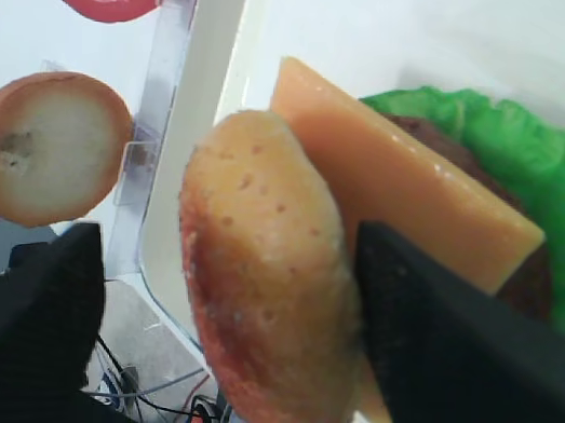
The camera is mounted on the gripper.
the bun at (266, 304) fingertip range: 19 millimetres.
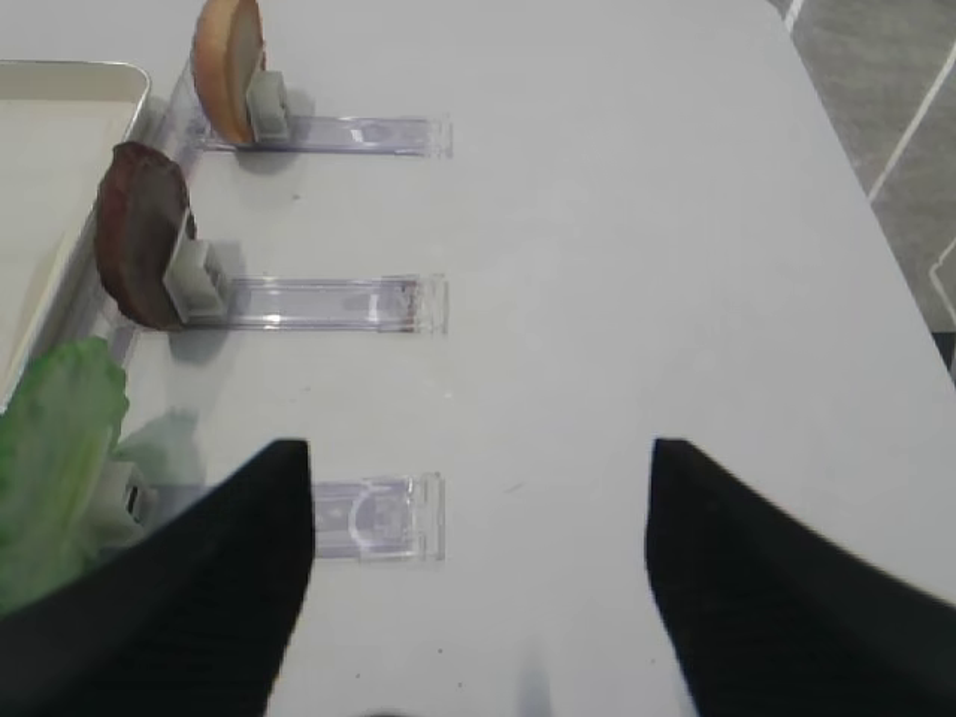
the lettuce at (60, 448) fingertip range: 214 millimetres.
